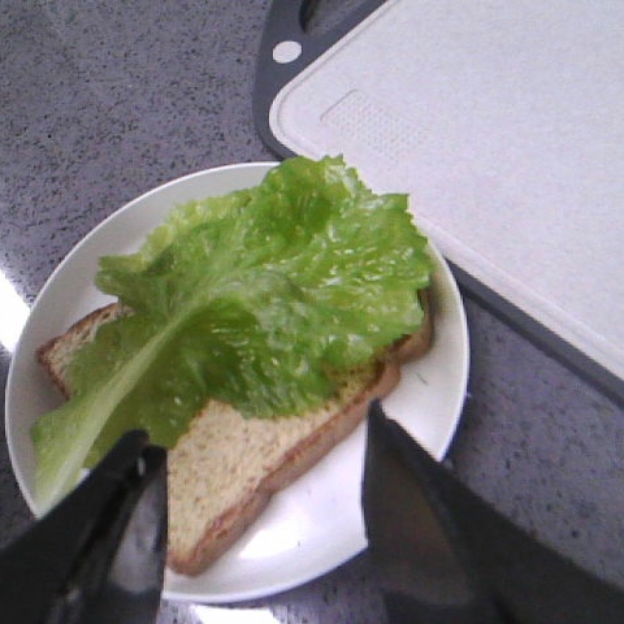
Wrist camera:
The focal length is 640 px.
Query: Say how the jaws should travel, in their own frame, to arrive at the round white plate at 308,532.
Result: 0.017 meters right; 0.083 meters down; 0.082 meters forward
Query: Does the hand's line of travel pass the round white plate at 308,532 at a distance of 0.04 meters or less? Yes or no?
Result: no
